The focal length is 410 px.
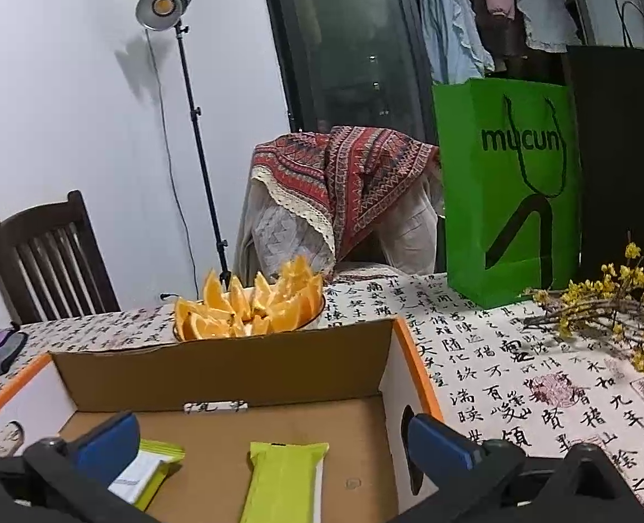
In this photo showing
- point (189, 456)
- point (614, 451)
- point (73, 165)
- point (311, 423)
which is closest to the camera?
point (614, 451)

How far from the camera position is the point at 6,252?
716mm

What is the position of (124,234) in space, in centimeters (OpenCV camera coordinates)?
(-71.0, -11.5, 138.2)

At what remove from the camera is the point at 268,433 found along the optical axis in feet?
0.995

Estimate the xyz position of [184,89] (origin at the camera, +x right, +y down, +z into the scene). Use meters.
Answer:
(-0.555, -0.749, 1.589)

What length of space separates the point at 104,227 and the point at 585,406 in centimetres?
138.6

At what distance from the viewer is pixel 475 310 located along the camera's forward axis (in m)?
0.477

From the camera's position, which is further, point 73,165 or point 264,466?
point 73,165

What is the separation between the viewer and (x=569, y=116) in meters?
0.437

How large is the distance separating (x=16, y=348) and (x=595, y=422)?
75.4 centimetres

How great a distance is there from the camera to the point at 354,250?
116.8cm

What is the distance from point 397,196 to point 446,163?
0.580 metres

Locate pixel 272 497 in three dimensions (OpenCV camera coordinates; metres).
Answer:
(-0.024, 0.125, 0.194)

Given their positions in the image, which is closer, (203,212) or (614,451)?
(614,451)

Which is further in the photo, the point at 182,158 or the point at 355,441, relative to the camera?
the point at 182,158

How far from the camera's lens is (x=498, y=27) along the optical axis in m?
2.255

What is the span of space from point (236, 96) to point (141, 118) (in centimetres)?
42.3

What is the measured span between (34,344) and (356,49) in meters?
1.842

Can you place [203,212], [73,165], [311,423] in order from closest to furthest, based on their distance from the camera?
[311,423]
[73,165]
[203,212]

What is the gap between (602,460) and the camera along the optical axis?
0.070m

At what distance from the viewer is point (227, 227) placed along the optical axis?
5.770 ft

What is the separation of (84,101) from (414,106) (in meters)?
1.446

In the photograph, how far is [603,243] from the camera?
1.460ft
